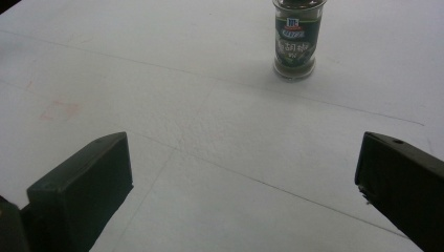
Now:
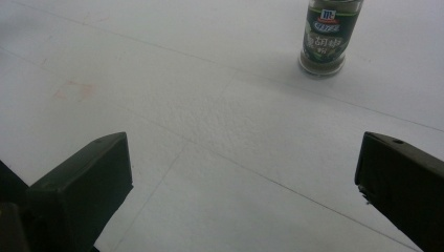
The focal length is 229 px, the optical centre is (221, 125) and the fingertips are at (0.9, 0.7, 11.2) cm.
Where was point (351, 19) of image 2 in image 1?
[314, 25]
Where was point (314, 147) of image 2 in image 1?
[293, 145]
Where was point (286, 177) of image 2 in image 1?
[269, 176]
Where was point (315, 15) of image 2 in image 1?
[282, 23]
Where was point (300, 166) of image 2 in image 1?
[281, 164]
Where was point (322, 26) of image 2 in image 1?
[289, 33]
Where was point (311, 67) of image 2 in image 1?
[285, 71]
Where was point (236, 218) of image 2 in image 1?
[224, 220]
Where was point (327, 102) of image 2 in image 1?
[302, 102]
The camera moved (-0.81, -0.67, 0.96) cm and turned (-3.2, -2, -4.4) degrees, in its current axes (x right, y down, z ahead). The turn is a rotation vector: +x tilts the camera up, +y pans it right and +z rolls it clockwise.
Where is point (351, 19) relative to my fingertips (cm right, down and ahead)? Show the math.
In image 1: (314, 25)
Lens distortion: small
Without the rotation = (314, 25) rotated by (3.2, 2, 4.4) degrees = (334, 16)
Disparity in x = 334 - 351 = -17 px
Pixels from centre = 334 - 221 = 113 px
Depth = (focal length * move right - pixels from centre * move ahead) / disparity = (229 * (-0.81) - 113 * 0.96) / (-17) = (-185.49 - 108.48) / (-17) = -293.97 / (-17) = 17.3 cm
Right of the camera ≈ 10.0 cm
Down from the camera ≈ -8.1 cm
Offset = (right, down, depth) - fingertips = (10.0, -8.1, 17.3) - (0.9, 0.7, 11.2) = (9.1, -8.8, 6.1) cm
Between the fingers? no
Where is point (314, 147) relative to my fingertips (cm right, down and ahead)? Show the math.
In image 1: (293, 145)
Lens distortion: small
Without the rotation = (293, 145) rotated by (3.2, 2, 4.4) degrees = (300, 138)
Disparity in x = 300 - 314 = -14 px
Pixels from centre = 300 - 221 = 79 px
Depth = (focal length * move right - pixels from centre * move ahead) / disparity = (229 * (-0.81) - 79 * 0.96) / (-14) = (-185.49 - 75.84) / (-14) = -261.33 / (-14) = 18.7 cm
Right of the camera = (x - centre x) * depth / focal length = (314 - 221) * 18.7 / 229 = 7.6 cm
Down from the camera = (y - centre y) * depth / focal length = (147 - 125) * 18.7 / 229 = 1.8 cm
Offset = (right, down, depth) - fingertips = (7.6, 1.8, 18.7) - (0.9, 0.7, 11.2) = (6.7, 1.1, 7.5) cm
Between the fingers? no
